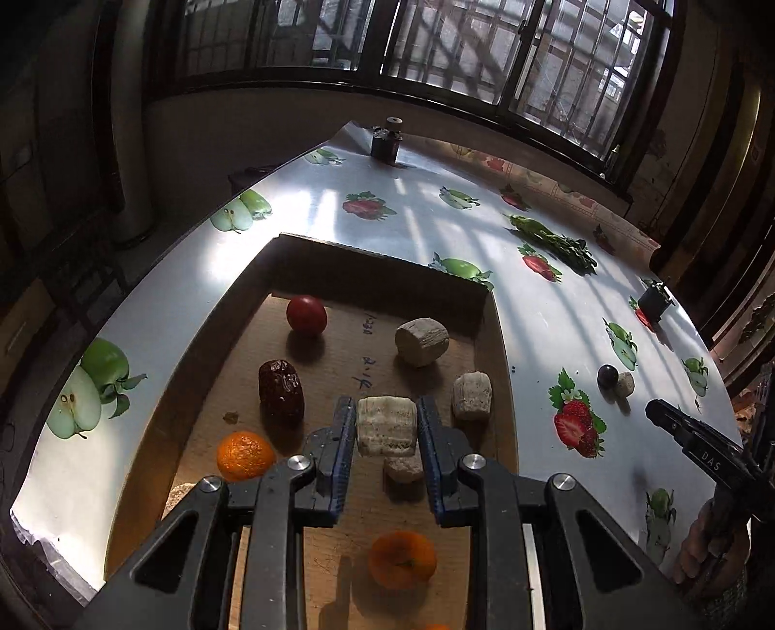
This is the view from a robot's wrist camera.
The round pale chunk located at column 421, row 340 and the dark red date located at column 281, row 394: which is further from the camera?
That would be the round pale chunk.
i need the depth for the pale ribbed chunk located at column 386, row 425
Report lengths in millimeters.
Looks like 105 mm.
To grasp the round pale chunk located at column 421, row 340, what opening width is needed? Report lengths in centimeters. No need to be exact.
About 4 cm across.
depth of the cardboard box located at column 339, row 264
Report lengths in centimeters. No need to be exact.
Its depth is about 26 cm.
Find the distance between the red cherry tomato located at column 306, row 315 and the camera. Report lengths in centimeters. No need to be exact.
21 cm.
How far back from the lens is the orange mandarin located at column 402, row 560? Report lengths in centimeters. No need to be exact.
Around 11 cm.
